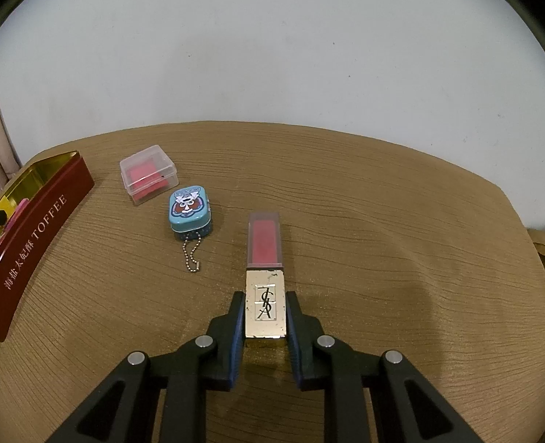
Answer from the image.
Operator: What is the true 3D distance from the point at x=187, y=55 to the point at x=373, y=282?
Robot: 0.39 metres
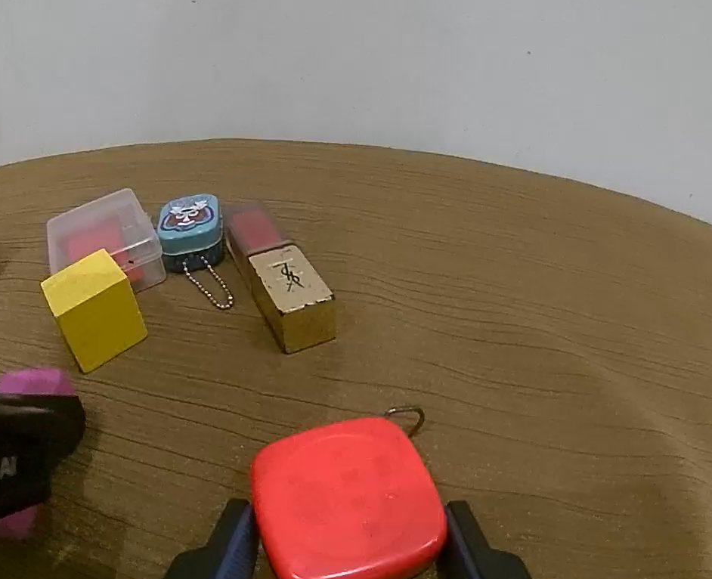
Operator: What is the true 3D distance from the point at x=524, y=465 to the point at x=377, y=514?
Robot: 0.06 metres
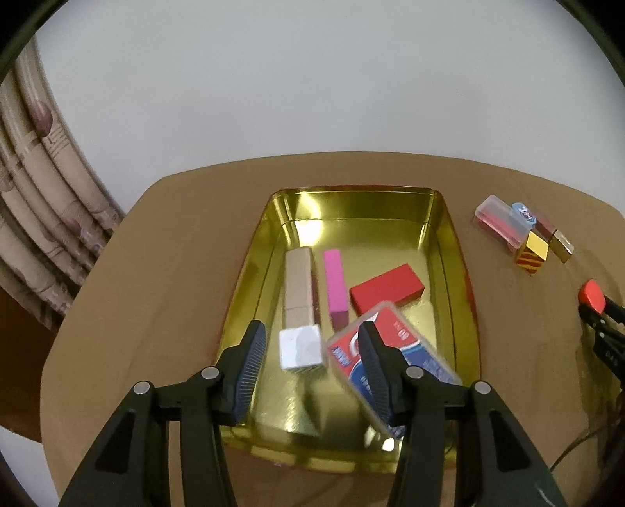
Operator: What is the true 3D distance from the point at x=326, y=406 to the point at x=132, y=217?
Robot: 0.48 metres
